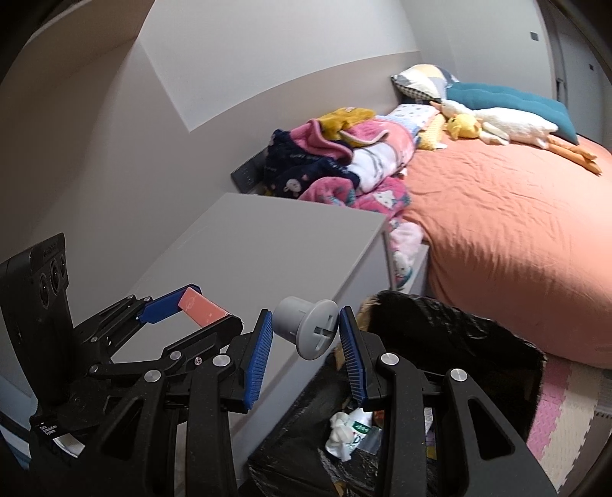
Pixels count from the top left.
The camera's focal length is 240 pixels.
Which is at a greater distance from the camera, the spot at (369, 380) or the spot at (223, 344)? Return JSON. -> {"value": "spot at (223, 344)"}
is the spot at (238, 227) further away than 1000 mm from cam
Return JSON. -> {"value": false}
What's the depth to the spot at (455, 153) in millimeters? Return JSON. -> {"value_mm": 864}
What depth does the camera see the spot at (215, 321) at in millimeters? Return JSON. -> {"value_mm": 132}
